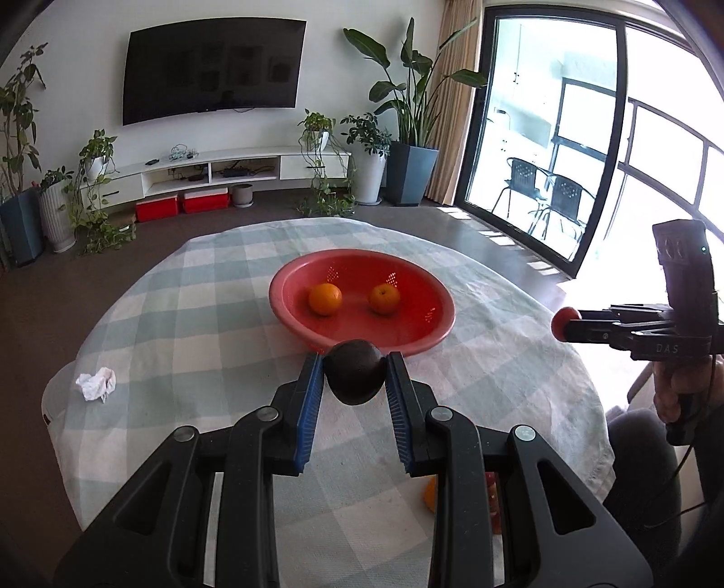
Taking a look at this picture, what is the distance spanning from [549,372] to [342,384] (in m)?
0.328

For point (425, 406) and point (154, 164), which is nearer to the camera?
point (425, 406)

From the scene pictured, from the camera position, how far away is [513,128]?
6.640ft

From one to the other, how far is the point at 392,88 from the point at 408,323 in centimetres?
181.2

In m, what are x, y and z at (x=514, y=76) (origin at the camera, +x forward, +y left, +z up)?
(1.795, -1.589, 2.102)

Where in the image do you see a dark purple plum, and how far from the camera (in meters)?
(355, 376), 0.111 meters

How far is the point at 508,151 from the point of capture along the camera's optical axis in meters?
2.156

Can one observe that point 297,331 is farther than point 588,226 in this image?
No

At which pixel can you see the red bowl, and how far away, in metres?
(290, 317), 0.245 metres

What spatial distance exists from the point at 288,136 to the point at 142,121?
3.976ft

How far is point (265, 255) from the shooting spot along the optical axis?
0.445m

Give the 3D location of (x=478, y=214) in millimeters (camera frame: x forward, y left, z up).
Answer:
(2436, -1214, 729)

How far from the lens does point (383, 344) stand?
30.8 centimetres

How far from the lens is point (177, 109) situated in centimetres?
140.1

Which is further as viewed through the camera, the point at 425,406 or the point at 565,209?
the point at 565,209

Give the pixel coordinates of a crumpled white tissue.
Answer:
[96,383]

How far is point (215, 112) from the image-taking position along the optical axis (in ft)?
5.247

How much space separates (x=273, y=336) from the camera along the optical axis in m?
0.301

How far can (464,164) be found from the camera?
244.9cm

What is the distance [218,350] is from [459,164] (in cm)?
268.3
